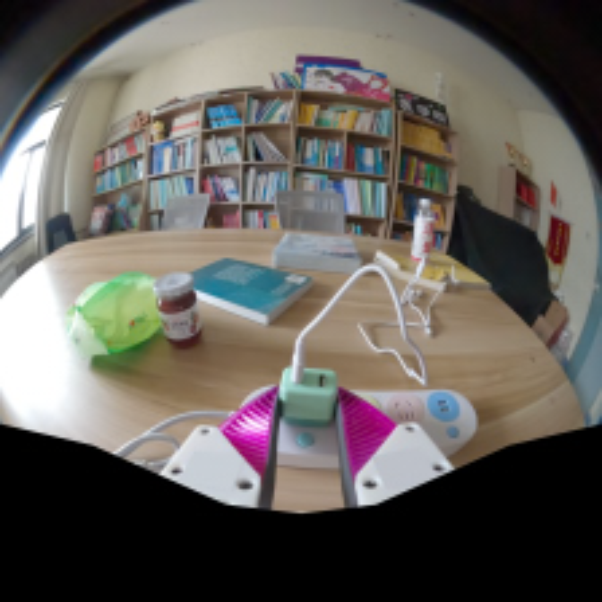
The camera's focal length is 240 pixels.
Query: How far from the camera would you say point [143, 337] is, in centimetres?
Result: 27.7
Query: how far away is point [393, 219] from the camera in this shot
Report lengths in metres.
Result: 1.786
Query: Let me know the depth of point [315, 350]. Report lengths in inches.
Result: 12.4
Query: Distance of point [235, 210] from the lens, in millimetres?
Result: 1871
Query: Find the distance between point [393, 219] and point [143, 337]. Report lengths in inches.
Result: 76.9
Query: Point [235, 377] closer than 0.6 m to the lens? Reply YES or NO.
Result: YES
